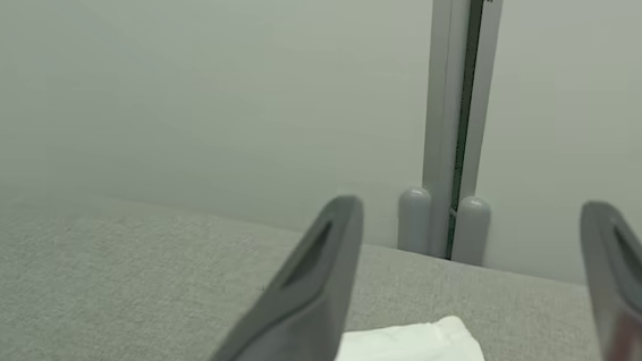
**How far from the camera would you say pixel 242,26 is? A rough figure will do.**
roughly 0.63 m

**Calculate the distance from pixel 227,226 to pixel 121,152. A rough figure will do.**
roughly 0.42 m

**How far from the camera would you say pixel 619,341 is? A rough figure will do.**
roughly 0.08 m

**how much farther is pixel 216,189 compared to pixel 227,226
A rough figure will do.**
roughly 0.34 m

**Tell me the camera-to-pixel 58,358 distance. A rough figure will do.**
roughly 0.31 m

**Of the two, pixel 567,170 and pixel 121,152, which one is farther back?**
pixel 121,152

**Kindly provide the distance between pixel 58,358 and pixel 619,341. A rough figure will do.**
roughly 0.30 m

